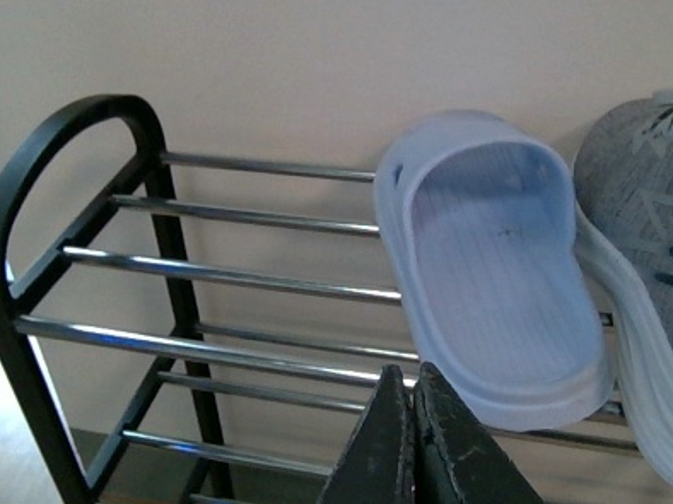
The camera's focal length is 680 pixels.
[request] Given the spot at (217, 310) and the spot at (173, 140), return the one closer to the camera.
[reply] The spot at (173, 140).
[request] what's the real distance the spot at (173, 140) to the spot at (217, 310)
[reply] ~171 millimetres.
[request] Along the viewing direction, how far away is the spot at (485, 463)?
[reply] ~77 millimetres.
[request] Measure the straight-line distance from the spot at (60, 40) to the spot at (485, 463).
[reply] ~482 millimetres.
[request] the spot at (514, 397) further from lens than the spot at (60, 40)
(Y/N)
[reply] N.
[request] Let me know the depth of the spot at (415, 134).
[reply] ~402 millimetres.
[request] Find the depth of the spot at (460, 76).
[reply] ~435 millimetres.
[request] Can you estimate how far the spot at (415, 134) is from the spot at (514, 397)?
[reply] ~187 millimetres.
